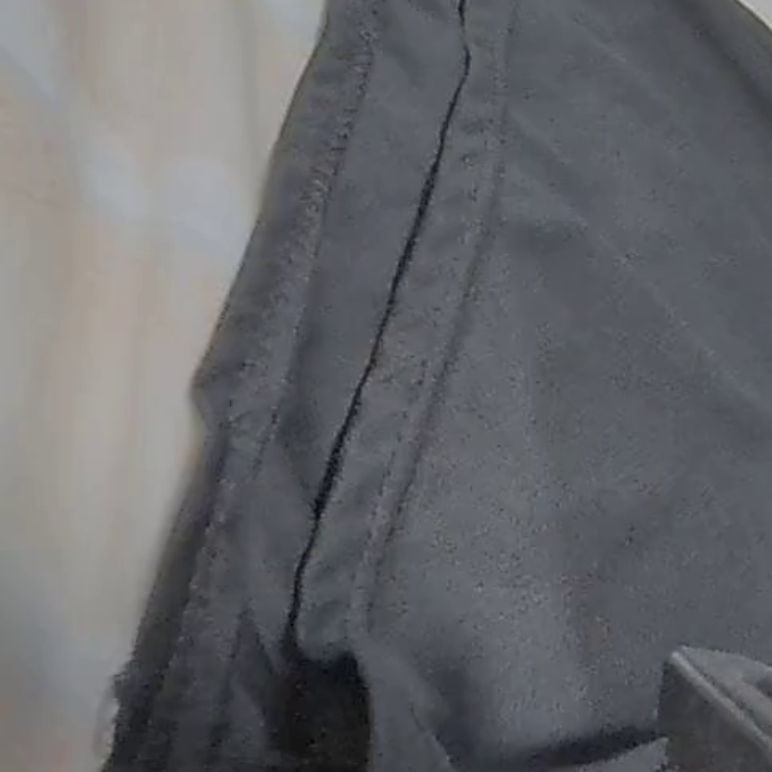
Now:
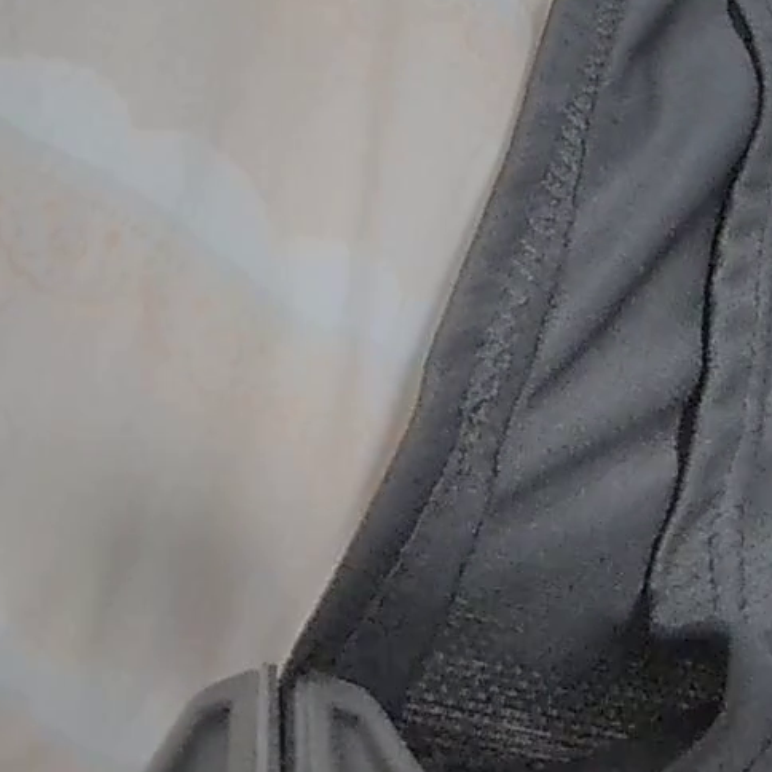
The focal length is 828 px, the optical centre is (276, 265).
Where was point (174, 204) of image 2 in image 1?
out of view
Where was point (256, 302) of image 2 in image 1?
out of view
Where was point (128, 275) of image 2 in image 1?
out of view
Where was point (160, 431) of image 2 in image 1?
out of view
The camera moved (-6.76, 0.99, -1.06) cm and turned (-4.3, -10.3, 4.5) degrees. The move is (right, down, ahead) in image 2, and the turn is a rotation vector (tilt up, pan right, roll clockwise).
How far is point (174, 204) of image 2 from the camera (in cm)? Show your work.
Same point in image 1: out of view, so can't triangulate
Estimated depth ≈ 13.4 cm
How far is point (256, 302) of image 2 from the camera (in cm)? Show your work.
Same point in image 1: out of view, so can't triangulate
Estimated depth ≈ 13.2 cm
